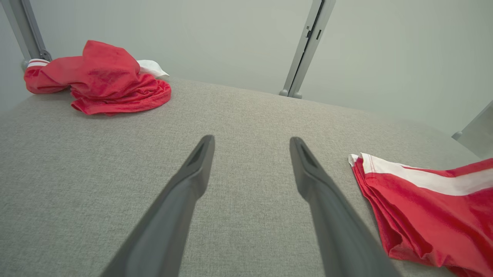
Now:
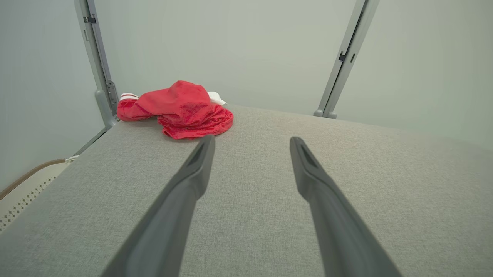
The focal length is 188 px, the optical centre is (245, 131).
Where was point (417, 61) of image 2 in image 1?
[382, 41]
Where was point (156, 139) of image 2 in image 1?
[66, 114]
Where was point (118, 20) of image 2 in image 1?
out of view
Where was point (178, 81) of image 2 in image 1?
[89, 41]
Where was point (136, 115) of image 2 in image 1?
[43, 85]
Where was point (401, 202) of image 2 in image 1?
[347, 185]
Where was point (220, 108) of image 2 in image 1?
[151, 78]
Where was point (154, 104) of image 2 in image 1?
[61, 71]
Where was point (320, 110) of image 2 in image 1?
[286, 90]
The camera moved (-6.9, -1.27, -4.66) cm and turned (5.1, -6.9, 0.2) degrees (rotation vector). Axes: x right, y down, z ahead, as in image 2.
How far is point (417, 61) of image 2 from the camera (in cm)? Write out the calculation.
Same point in image 1: (382, 41)
Lens distortion: too large to triangulate
Depth ≈ 72.9 cm
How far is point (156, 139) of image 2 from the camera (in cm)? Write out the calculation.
Same point in image 1: (66, 114)
Lens distortion: too large to triangulate
Depth ≈ 35.2 cm
